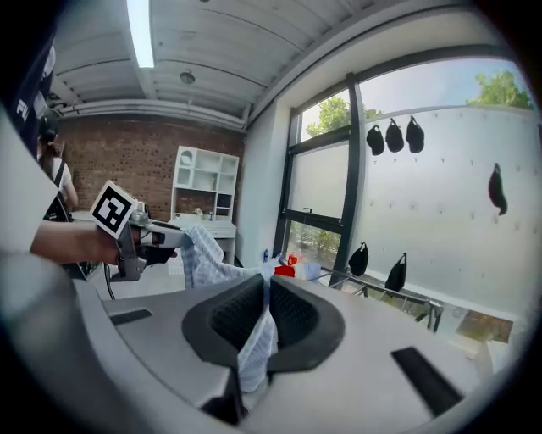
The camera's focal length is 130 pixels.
Out of the surface at <365, 191> and the surface at <229, 247>, which one is the farther away?

The surface at <229, 247>

The surface at <284, 107> is how far from the surface at <257, 117>?

0.77 metres

How far is the surface at <379, 159> to the surface at <365, 191>?

0.27 metres

please estimate depth for the surface at <309, 234>

1.37 metres

The surface at <379, 159> and the surface at <257, 117>: which is further from the camera?

The surface at <257, 117>

Which is nearer to us in this shot, the surface at <376, 240> or the surface at <284, 107>?

The surface at <376, 240>

distance the surface at <376, 240> and the surface at <229, 247>

2.13 metres

